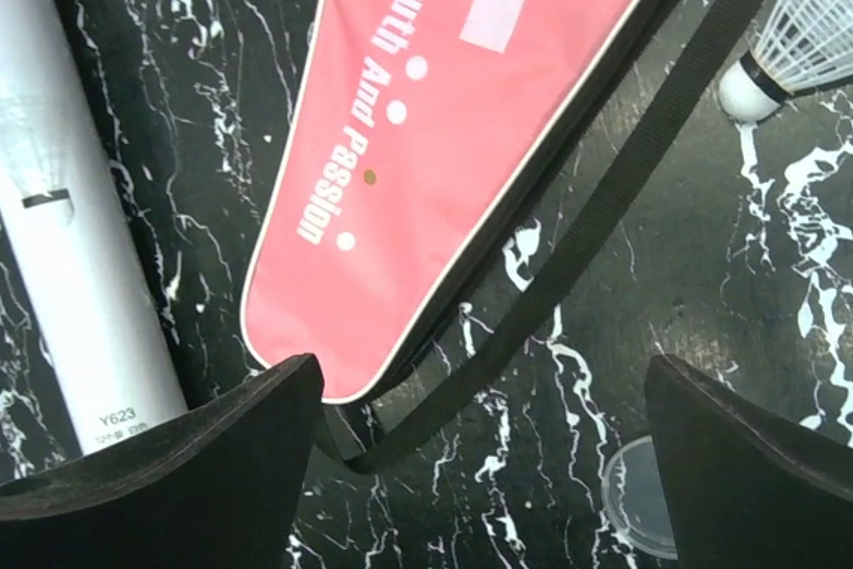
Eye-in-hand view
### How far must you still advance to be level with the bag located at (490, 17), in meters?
0.220 m

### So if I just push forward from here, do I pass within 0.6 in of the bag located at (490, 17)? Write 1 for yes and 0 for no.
0

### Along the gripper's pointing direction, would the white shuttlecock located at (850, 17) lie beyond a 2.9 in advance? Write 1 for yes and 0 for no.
1

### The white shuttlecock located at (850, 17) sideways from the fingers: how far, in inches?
5.2 in right

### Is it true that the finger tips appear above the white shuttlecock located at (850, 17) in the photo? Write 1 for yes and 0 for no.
0

